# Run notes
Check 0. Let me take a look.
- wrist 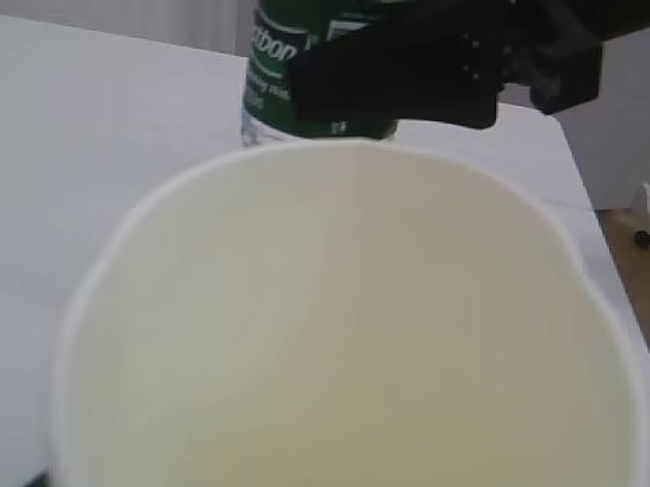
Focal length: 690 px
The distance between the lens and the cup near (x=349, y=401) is 13.2 cm.
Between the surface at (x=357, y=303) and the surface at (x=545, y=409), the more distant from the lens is the surface at (x=357, y=303).
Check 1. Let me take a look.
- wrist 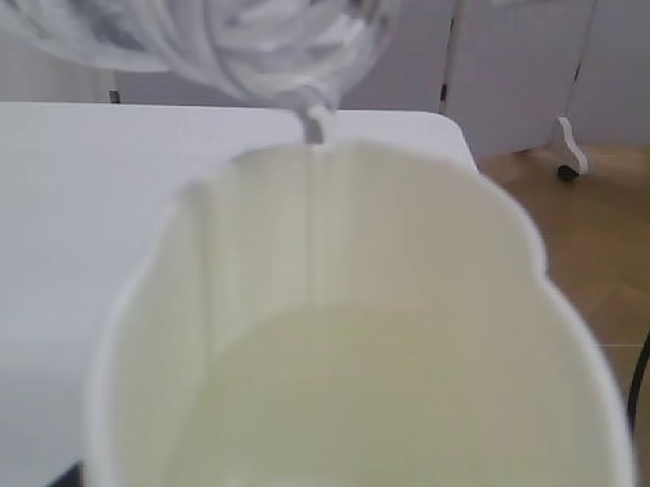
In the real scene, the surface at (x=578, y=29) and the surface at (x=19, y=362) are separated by 176.3 cm, point to point.
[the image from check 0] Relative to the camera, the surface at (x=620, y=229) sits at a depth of 198.2 cm.
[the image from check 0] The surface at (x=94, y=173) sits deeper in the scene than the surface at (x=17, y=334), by 13.1 cm.
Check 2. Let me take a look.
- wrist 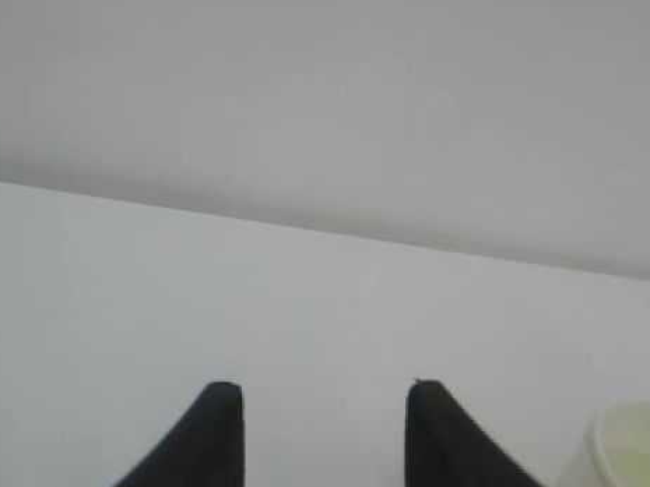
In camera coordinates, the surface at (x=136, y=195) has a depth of 42.5 cm.
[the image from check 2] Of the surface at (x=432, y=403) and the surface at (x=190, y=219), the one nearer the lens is the surface at (x=432, y=403).
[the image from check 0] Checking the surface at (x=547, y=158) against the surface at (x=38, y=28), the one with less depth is the surface at (x=547, y=158).
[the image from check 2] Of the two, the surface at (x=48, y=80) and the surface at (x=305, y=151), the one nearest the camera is the surface at (x=48, y=80).
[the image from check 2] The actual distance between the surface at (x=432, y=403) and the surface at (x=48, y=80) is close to 32.5 cm.
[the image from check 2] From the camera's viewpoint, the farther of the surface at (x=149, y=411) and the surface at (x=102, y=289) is the surface at (x=102, y=289).
